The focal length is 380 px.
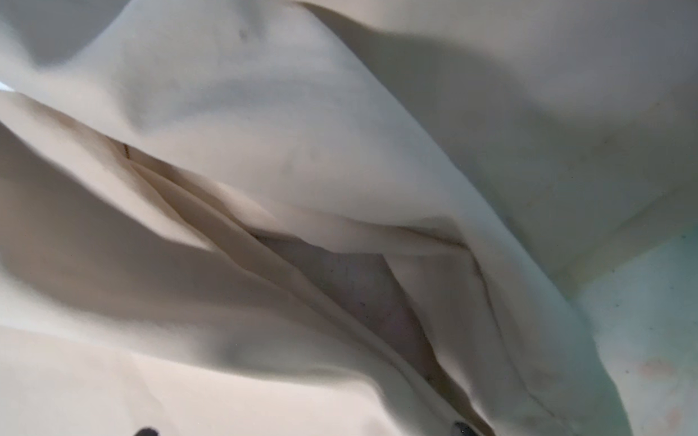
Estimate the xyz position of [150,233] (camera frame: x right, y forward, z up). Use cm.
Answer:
(-7.2, 12.8, -0.5)

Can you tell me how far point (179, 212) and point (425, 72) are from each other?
101mm

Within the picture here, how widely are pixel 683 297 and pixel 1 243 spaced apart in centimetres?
23.6

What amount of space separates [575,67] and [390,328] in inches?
4.27

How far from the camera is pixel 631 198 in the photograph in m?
0.151

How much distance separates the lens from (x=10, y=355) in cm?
14.3

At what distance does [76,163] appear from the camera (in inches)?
4.86

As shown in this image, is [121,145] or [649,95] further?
[649,95]

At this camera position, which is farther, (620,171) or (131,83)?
(620,171)

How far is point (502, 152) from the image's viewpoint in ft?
0.482

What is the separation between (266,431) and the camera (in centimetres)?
14.8

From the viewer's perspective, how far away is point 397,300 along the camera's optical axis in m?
0.147

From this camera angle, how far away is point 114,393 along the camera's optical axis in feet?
0.480

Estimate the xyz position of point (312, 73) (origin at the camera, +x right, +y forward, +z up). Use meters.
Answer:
(-0.012, 0.121, 0.043)

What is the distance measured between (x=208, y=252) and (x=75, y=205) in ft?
0.165

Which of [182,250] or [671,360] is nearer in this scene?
[182,250]

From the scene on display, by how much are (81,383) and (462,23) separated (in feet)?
0.659

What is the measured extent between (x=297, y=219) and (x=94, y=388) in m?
0.112

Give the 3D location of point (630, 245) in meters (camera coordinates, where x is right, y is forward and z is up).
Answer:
(0.099, 0.152, -0.009)

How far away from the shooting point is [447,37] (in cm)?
14.3

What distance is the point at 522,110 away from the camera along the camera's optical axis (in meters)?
0.147
